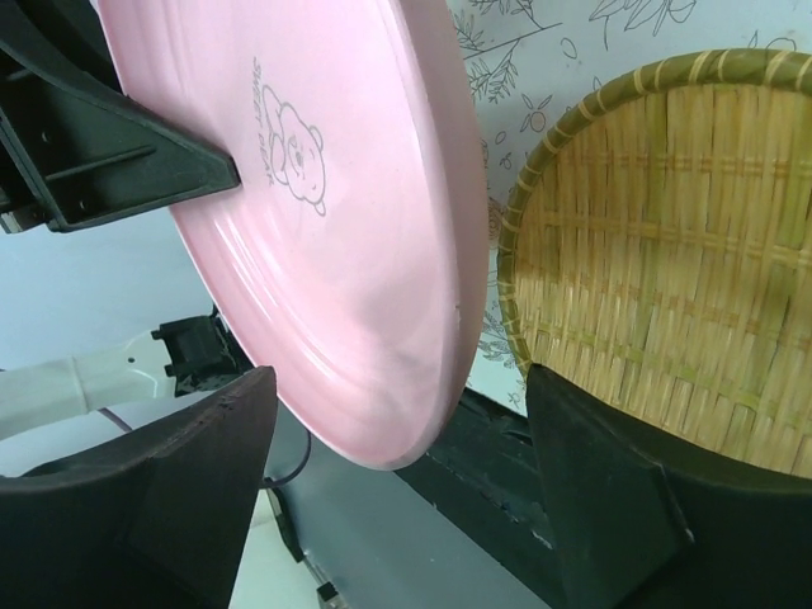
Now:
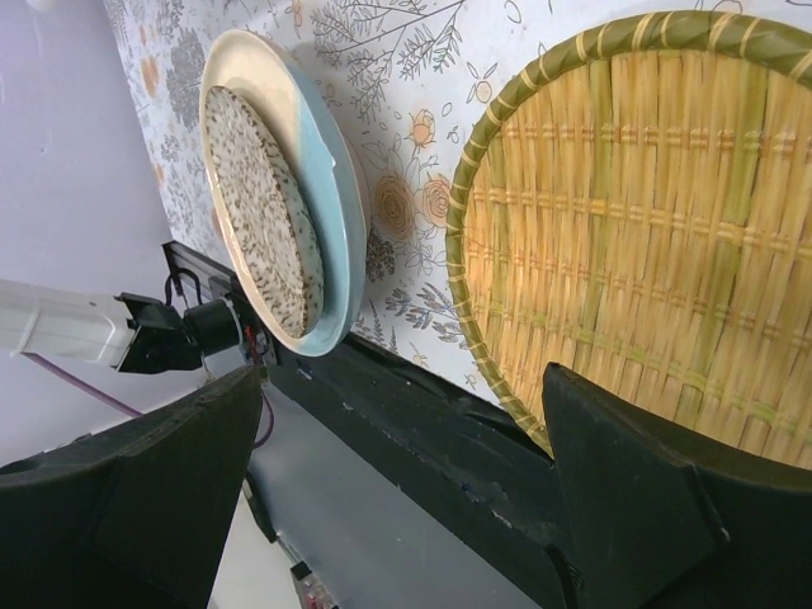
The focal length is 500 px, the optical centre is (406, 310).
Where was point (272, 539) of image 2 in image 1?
[298, 558]
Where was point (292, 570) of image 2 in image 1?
[318, 591]
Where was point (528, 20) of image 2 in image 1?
[583, 56]
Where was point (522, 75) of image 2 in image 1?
[579, 106]
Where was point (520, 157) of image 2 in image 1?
[574, 183]
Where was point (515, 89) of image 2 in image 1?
[572, 119]
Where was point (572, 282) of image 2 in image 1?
[623, 302]
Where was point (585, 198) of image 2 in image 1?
[638, 222]
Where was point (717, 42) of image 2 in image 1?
[773, 77]
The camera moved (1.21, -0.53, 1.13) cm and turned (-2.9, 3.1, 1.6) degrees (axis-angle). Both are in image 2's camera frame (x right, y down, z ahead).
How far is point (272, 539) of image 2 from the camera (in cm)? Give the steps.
Match in image 1: (298, 558)
Lens distortion: small
Without the rotation = (298, 558) rotated by (2.9, -3.1, -1.6) degrees = (279, 533)
Shift in x = 279 - 272 = 7 px, too small to triangulate
Depth by eye: about 97.7 cm
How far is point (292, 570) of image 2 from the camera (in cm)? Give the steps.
Match in image 1: (318, 591)
Lens distortion: small
Without the rotation = (318, 591) rotated by (2.9, -3.1, -1.6) degrees = (300, 564)
Shift in x = 300 - 292 = 8 px, too small to triangulate
Depth by eye: about 82.6 cm
